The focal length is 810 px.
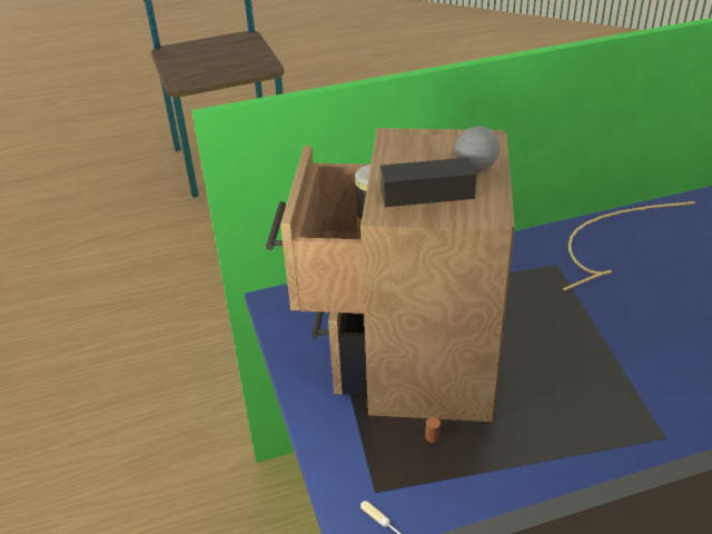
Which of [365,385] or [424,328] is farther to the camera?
[365,385]

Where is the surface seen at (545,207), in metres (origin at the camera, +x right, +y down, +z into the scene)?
(0.453, -0.142, 1.936)

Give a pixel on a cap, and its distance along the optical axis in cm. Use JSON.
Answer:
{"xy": [433, 429], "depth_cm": 112.5}

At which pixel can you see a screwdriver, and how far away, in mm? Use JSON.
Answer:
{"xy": [377, 515], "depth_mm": 1041}

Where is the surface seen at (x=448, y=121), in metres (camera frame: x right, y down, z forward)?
(0.195, -0.305, 1.703)

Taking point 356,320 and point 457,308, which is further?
point 356,320

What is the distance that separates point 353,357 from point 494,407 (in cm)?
21.5

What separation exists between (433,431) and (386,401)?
3.20 inches

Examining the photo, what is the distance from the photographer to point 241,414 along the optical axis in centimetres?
229.9

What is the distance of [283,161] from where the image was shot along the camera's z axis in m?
1.636

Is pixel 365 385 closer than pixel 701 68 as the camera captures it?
Yes

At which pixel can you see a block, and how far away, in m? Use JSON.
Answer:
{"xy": [427, 181], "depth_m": 0.985}

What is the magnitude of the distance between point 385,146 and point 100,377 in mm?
1621

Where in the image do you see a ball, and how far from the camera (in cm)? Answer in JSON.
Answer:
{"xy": [478, 147], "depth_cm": 101.9}

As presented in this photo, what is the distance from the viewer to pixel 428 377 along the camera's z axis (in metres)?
1.124

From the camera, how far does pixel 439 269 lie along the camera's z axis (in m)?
1.002

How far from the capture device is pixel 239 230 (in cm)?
170.4

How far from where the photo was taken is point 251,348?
191.4cm

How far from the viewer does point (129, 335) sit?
8.439 feet

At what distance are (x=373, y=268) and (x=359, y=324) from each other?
0.314m

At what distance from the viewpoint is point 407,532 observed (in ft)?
3.391
